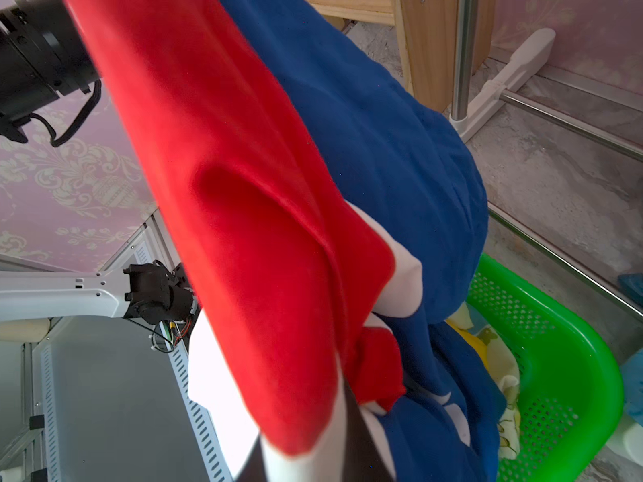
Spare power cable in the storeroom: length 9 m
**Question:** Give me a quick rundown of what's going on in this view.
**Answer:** A gripper at the bottom edge is holding up a large red, white and blue piece of fabric. A basket with more cloth in it sits to the right, near a metal-tube rack on a marbled floor. Another robot arm reaches in from the left, in front of pink patterned wallpaper.

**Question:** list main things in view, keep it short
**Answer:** Fabric, green basket, robot arms, metal rack, wallpaper

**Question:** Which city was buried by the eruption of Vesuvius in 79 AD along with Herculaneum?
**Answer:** Pompeii was buried along with Herculaneum.

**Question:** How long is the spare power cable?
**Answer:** 9 m

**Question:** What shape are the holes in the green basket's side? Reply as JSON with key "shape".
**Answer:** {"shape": "round"}

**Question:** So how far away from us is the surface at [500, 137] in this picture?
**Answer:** 45.6 cm

